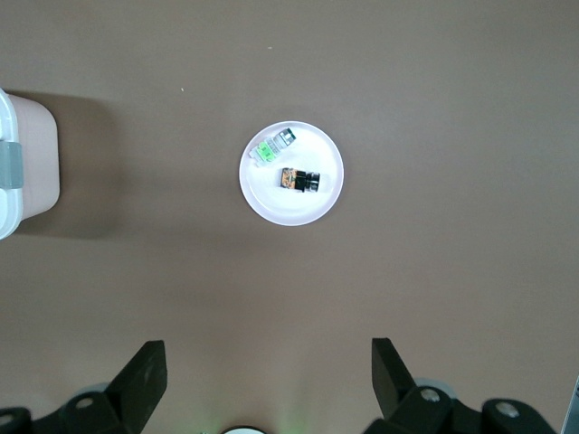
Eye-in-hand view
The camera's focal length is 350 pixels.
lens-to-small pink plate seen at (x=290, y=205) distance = 0.644 metres.
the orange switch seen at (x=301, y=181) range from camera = 0.624 metres.
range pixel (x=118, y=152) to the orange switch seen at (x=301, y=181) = 0.333 metres.
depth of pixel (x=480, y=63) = 0.599 metres.
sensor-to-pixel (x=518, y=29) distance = 0.589 metres.
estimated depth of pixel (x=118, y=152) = 0.626 metres.
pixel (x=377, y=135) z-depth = 0.623 metres.
